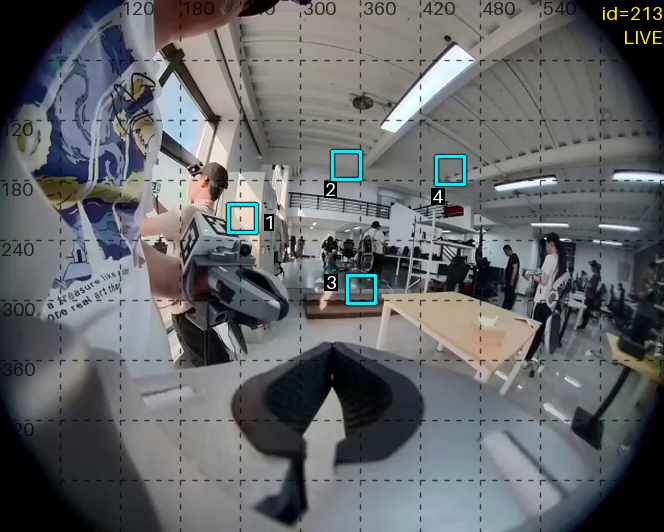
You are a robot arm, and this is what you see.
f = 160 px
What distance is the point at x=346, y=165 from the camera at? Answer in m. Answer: ~2.13 meters
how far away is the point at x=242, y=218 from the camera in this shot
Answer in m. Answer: ~1.15 meters
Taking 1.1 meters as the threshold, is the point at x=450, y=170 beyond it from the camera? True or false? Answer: True
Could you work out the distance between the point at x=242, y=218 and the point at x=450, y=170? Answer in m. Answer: ~3.04 meters
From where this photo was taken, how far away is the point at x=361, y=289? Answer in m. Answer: ~2.70 meters
